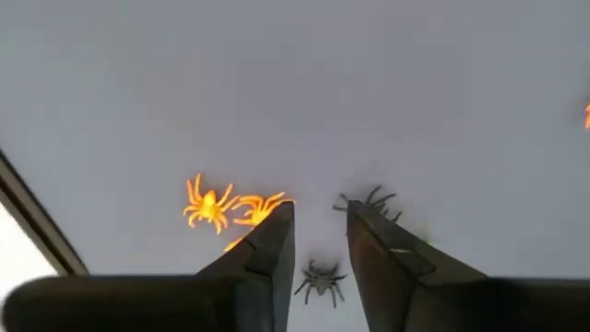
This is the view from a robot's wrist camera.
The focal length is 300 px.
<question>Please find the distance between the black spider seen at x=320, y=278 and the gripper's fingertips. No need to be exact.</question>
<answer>3 inches</answer>
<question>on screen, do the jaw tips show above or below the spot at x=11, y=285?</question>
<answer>above</answer>
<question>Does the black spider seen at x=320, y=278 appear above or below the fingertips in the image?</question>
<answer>below</answer>
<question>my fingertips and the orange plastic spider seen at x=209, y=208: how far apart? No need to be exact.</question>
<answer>3 inches</answer>
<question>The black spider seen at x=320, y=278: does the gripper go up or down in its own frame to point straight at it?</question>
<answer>down</answer>
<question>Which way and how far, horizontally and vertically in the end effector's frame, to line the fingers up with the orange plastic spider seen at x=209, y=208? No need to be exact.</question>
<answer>2 inches left, 1 inch down</answer>
